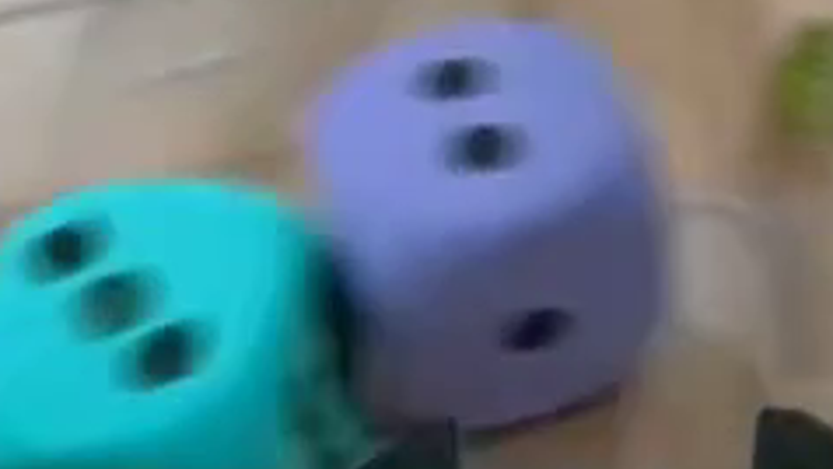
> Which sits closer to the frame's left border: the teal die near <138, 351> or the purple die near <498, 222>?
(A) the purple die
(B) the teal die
B
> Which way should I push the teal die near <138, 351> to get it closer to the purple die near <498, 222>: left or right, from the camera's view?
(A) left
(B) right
B
